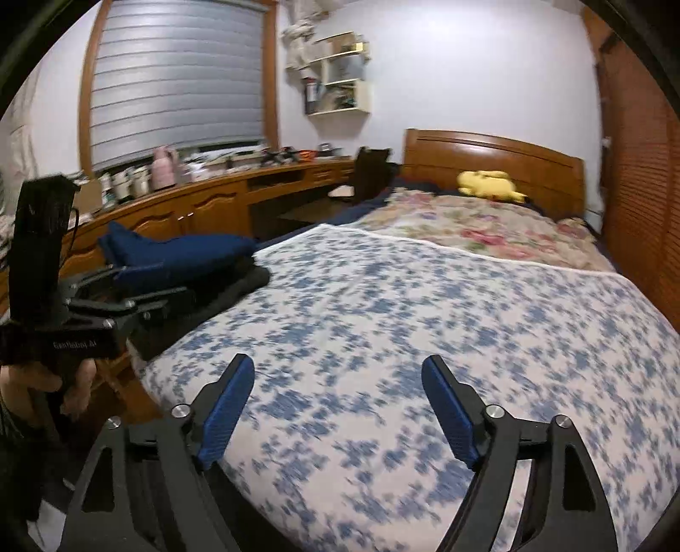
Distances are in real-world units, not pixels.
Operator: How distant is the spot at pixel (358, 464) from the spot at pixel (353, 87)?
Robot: Approximately 7.5 feet
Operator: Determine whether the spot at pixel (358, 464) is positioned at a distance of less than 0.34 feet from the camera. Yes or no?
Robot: No
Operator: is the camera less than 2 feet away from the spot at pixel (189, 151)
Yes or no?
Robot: No
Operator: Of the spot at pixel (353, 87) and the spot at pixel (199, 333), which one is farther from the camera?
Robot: The spot at pixel (353, 87)
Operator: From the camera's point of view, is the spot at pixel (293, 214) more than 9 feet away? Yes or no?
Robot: No
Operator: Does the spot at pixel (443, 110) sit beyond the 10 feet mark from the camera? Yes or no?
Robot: No
